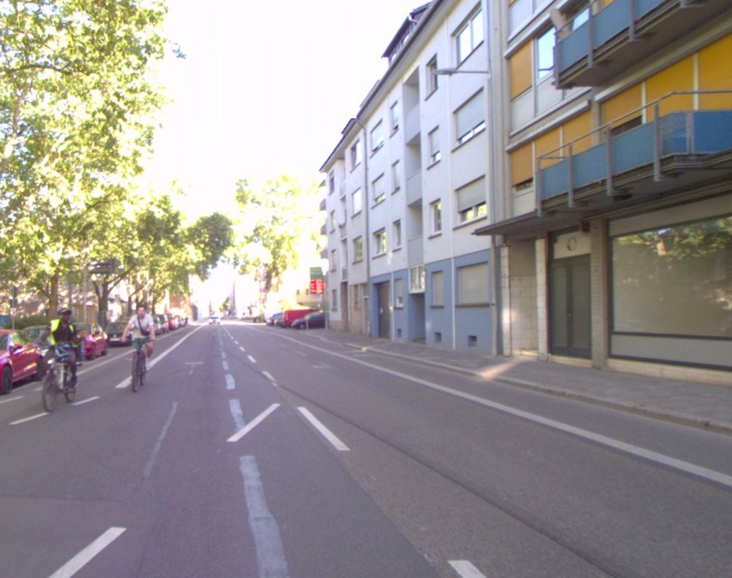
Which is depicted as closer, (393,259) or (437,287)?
(437,287)

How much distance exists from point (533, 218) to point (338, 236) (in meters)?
27.1

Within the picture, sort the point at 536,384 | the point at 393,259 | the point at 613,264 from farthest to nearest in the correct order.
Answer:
the point at 393,259, the point at 613,264, the point at 536,384

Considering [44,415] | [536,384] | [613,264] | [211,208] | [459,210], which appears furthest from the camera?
[211,208]

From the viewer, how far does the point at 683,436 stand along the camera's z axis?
30.0 ft

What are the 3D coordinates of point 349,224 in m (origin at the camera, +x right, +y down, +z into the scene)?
(-1.57, -4.07, 38.51)

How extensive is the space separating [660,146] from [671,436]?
4.71 m

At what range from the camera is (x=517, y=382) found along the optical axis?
14074 millimetres

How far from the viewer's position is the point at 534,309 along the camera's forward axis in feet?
61.9

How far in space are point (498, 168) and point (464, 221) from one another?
10.8 feet

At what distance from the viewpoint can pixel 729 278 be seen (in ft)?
50.8

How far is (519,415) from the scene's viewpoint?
1020 cm

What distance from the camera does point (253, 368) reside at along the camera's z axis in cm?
1697

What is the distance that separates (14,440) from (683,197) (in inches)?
488

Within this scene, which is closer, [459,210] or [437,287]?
[459,210]

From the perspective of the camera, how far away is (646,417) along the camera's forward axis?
10.0m

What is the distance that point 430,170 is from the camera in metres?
24.8

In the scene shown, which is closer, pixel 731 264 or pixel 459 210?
pixel 731 264

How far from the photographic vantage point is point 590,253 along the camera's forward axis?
1550 centimetres

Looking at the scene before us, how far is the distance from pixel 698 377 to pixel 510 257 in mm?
6972

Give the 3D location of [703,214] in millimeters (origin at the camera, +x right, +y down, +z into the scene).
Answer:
(5632, -1274, 12445)

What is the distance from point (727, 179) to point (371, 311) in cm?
2318

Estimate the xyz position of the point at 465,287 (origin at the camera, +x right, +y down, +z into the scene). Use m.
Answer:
(3.09, -0.02, 22.07)
